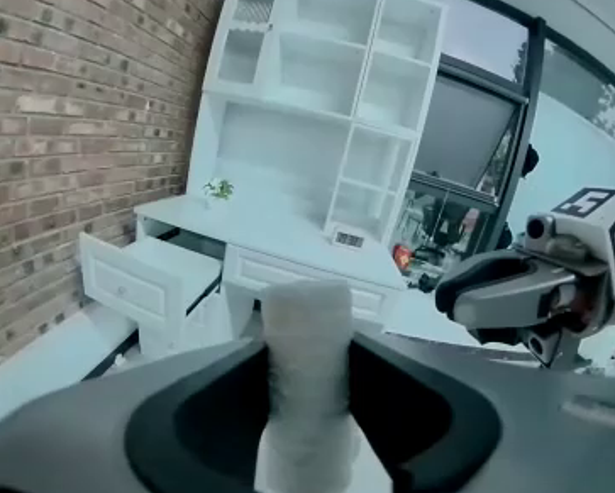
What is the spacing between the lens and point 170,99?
0.94m

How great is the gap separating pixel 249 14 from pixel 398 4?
0.67 m

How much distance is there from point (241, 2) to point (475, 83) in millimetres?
1511

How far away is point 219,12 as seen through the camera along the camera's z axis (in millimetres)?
973

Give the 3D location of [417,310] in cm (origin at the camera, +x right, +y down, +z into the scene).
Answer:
(77.5, 46.5, 173.5)

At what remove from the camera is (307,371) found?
4.15 inches

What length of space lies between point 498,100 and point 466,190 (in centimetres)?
68.8

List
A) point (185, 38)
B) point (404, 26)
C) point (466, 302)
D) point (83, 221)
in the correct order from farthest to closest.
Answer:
point (404, 26) > point (185, 38) > point (83, 221) > point (466, 302)

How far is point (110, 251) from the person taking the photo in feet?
1.97

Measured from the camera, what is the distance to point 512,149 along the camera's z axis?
1.43 meters

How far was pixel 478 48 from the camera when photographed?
4.235 ft

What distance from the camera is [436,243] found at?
1829 mm

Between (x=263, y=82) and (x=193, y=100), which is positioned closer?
(x=263, y=82)

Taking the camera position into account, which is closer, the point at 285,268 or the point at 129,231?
the point at 285,268

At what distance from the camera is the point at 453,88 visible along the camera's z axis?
4.545ft

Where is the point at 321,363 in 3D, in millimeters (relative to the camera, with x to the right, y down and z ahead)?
(6, 50, 106)

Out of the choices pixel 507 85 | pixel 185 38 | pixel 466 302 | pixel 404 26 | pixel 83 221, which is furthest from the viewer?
pixel 507 85

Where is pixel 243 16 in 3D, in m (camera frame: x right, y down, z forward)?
(-0.282, -1.018, 0.847)

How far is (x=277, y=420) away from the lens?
10.9cm

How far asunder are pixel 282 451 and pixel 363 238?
3.002 feet

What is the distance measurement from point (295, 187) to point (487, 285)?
1265mm

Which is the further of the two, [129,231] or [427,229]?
[427,229]

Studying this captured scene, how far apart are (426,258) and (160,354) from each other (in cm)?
181.6
